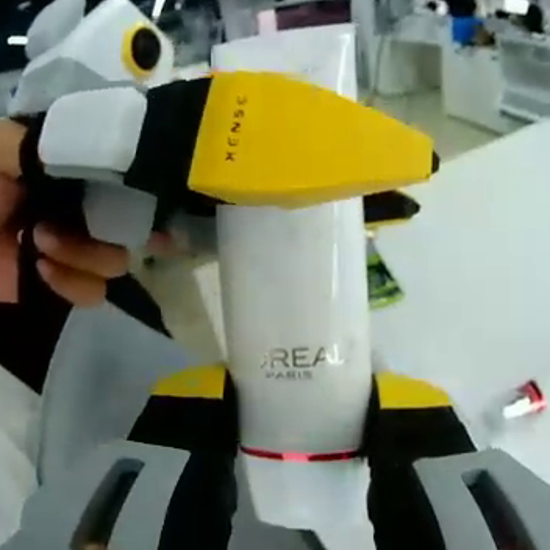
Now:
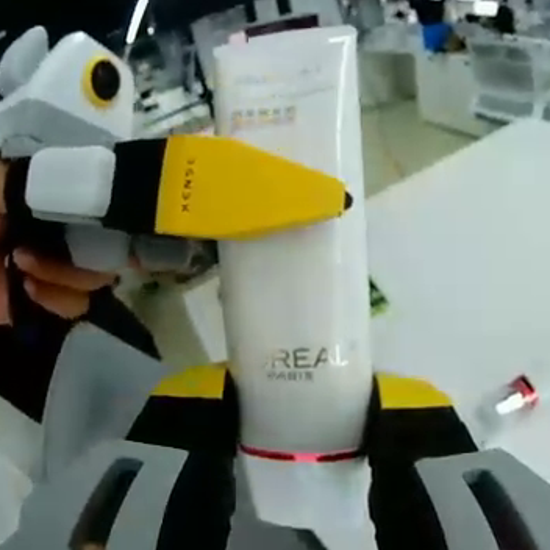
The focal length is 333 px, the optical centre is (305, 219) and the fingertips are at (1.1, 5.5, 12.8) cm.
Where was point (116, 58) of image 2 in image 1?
[155, 27]
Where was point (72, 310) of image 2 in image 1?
[87, 297]
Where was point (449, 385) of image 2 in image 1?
[450, 386]
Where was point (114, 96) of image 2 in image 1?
[154, 65]
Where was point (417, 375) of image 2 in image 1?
[419, 376]
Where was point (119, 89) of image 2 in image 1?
[159, 59]
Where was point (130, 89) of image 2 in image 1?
[170, 58]
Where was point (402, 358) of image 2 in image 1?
[410, 357]
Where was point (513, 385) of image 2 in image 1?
[521, 389]
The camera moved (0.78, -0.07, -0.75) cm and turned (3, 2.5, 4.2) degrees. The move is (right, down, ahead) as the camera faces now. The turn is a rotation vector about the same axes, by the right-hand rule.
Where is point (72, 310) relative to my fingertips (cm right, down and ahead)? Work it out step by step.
In image 1: (87, 297)
Lens distortion: too large to triangulate
Estimated depth ~ 13.5 cm
Right of the camera ~ -12.0 cm
Down from the camera ~ 4.6 cm
From the fingertips = (right, down, depth) - fingertips = (-12.0, 4.6, 13.5) - (1.1, 5.5, 12.8) = (-13.1, -0.9, 0.7) cm
Is that point where the fingertips would close? no
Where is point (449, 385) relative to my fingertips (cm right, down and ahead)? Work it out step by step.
In image 1: (450, 386)
Lens distortion: too large to triangulate
Estimated depth ~ 30.6 cm
Right of the camera ~ 15.6 cm
Down from the camera ~ 18.1 cm
From the fingertips = (right, down, depth) - fingertips = (15.6, 18.1, 30.6) - (1.1, 5.5, 12.8) = (14.5, 12.6, 17.8) cm
Is that point where the fingertips would close? no
